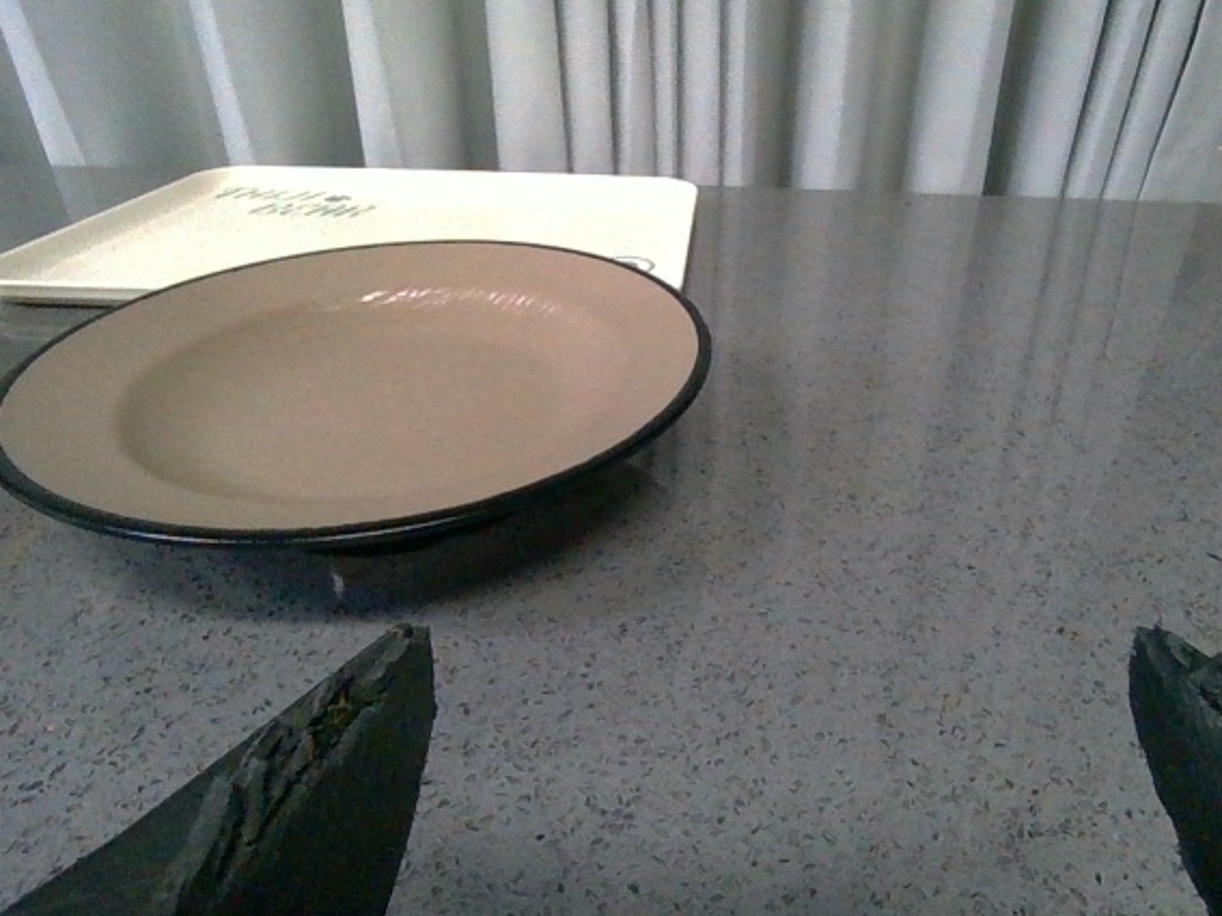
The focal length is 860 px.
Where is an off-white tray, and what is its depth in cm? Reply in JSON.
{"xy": [218, 220], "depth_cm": 59.7}
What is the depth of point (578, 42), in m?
0.647
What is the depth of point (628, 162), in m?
0.703
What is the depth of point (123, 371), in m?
0.288
